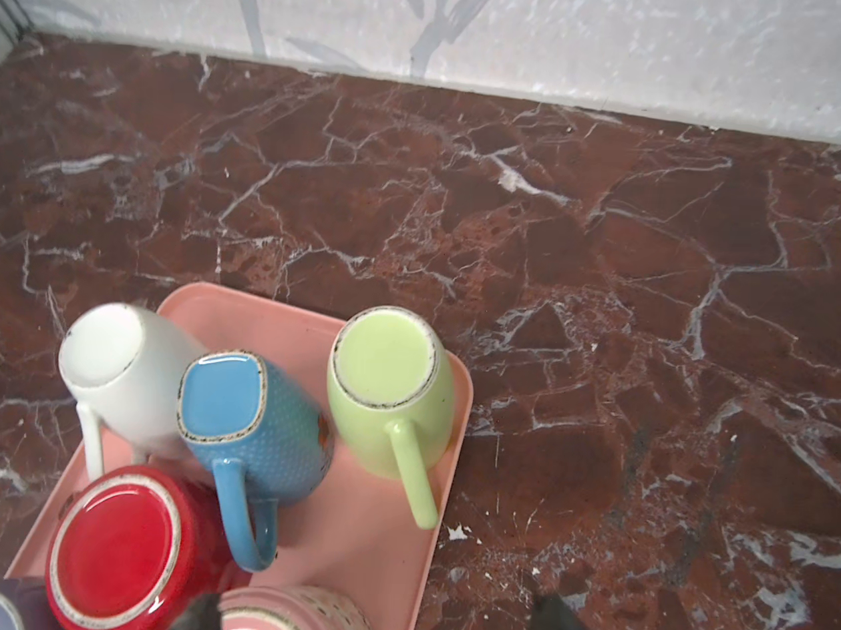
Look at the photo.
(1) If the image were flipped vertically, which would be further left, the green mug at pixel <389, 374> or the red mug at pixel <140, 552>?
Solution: the red mug
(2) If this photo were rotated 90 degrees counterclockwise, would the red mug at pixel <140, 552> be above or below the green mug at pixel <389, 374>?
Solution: below
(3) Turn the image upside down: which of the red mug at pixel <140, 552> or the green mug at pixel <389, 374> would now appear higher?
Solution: the red mug
